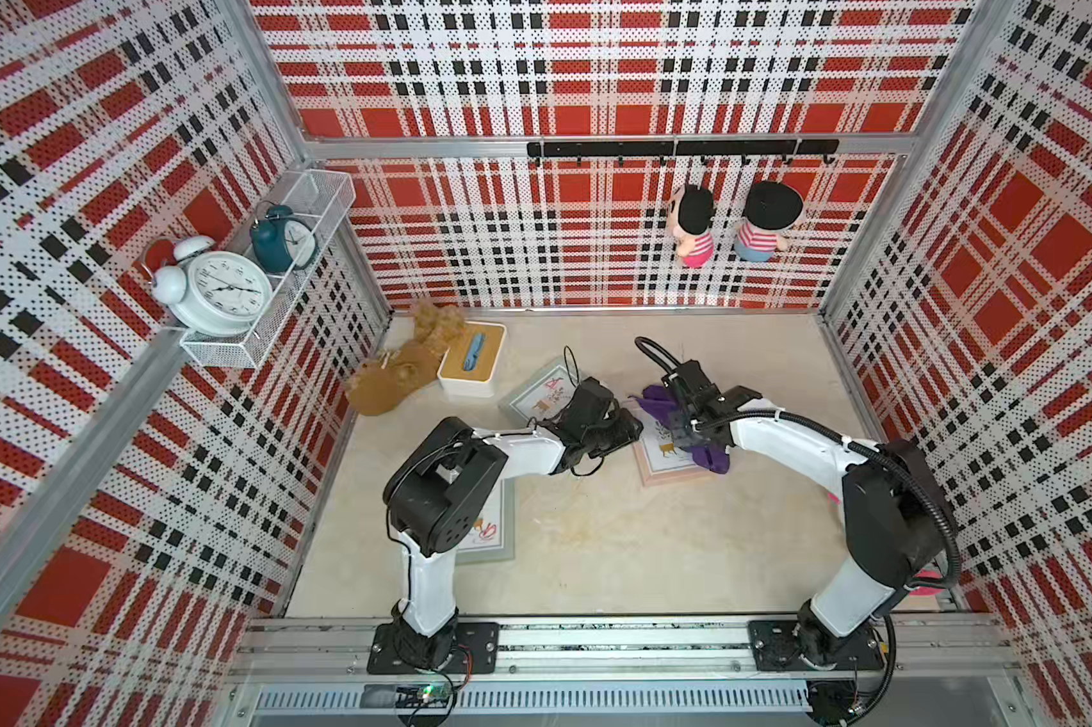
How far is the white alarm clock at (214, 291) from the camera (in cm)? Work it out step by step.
Edges: (192, 330), (235, 252)
Real size ~ 12.4 cm
Size in the image = sqrt((235 - 192)**2 + (330 - 252)**2) = 89 px
Focal length ~ 470 px
Depth = focal length * real size / size in the image = 470 * 12.4 / 89 = 65.5 cm
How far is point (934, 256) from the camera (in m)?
0.902
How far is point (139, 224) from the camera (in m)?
0.600
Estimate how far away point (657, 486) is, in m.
0.914
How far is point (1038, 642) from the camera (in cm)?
70.5
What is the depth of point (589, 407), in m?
0.759
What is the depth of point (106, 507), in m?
0.556
